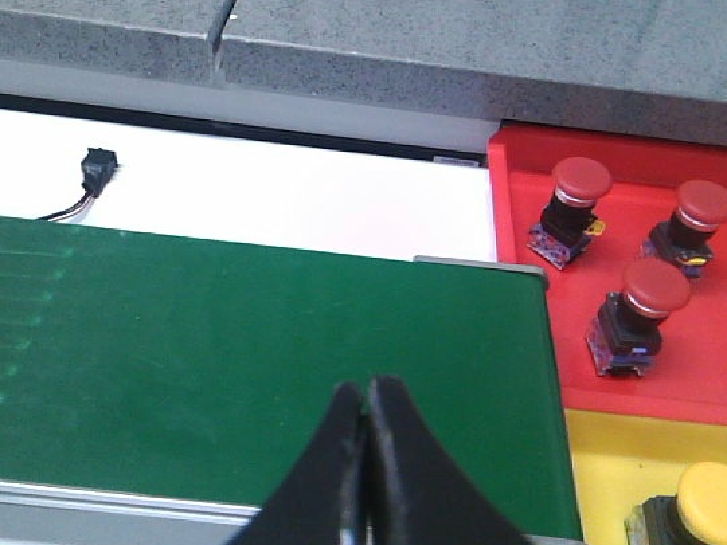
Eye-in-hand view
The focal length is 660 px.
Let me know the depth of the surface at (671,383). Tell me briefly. The estimated depth of the surface at (671,383) from the camera is 16.6 in.
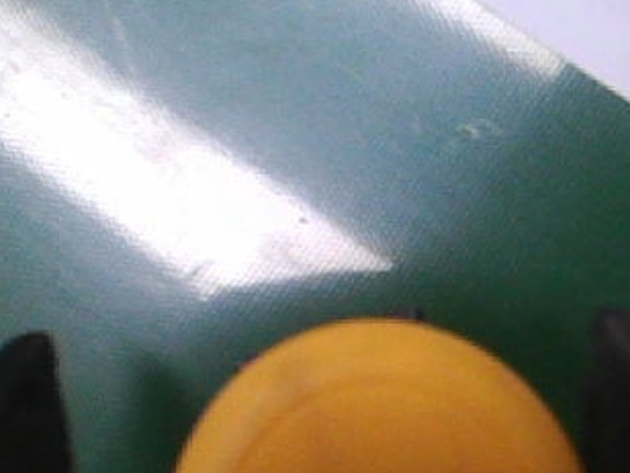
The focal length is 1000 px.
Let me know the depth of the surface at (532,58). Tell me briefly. The estimated depth of the surface at (532,58) from the camera is 6.6 in.
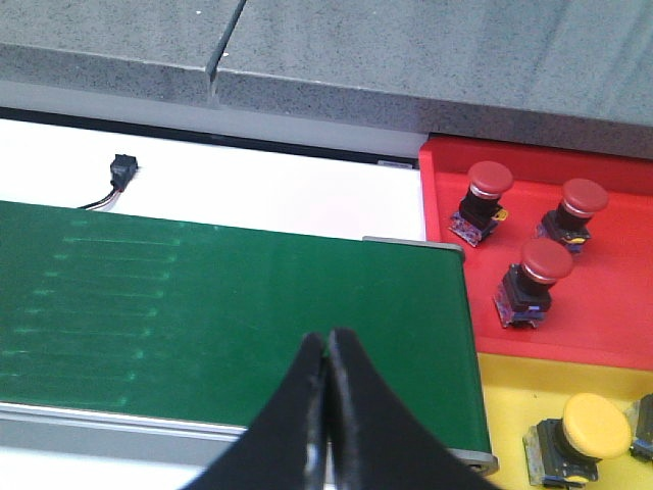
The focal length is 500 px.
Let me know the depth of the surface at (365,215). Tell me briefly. The estimated depth of the surface at (365,215) from the camera is 19.5 in.
